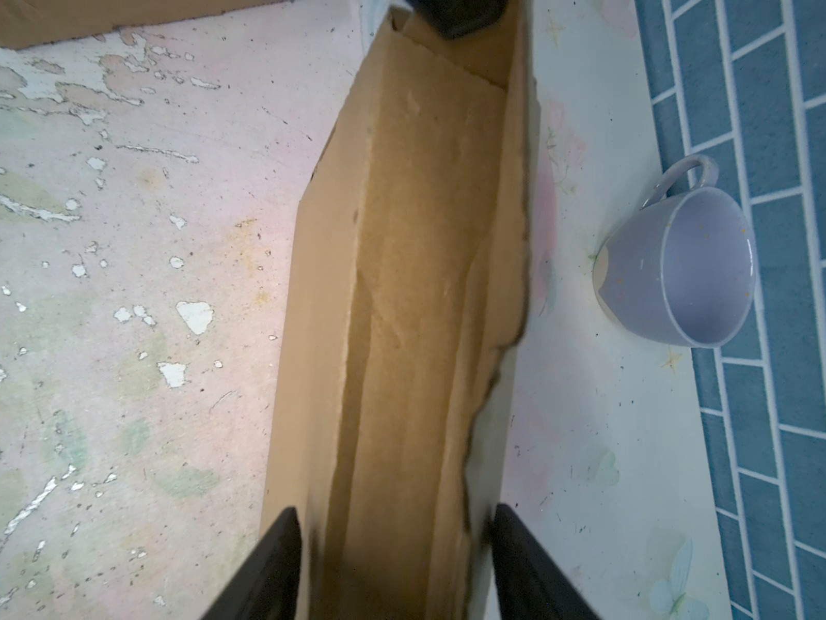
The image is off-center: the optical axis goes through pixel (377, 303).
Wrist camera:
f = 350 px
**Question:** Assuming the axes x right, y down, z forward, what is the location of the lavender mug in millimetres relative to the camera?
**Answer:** (273, -53, 333)

